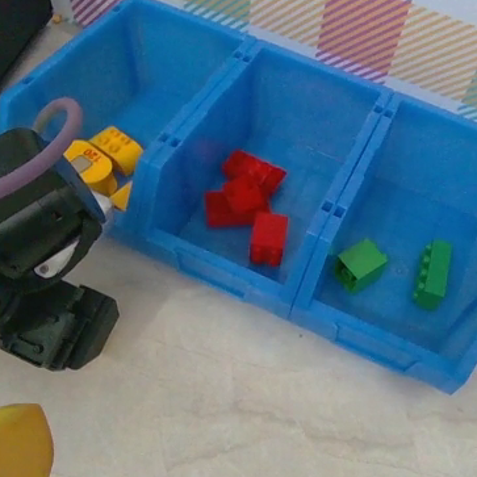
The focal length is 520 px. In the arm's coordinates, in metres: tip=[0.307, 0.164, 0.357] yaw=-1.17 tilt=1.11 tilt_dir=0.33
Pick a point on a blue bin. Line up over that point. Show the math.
Blue bin: pixel (383, 338)
Going straight down, the gripper lands: below the picture
Error right in the picture ≈ 0.108 m
Error up in the picture ≈ 0.161 m
Picture right, in the arm's axes = (cos(yaw), sin(yaw)) = (cos(-1.17), sin(-1.17)) = (0.390, -0.921)
Picture up, in the arm's axes = (-sin(yaw), cos(yaw)) = (0.921, 0.390)
Move = error right × picture right + error up × picture up = 0.108 × (0.390, -0.921) + 0.161 × (0.921, 0.390) = (0.190, -0.037) m
Target = tip + move = (0.307, 0.164) + (0.190, -0.037) = (0.497, 0.127) m
Distance to move = √(0.190² + (-0.037)²) = 0.194 m
Lined up already (within 0.02 m)? 0.194 ≥ 0.02, so no
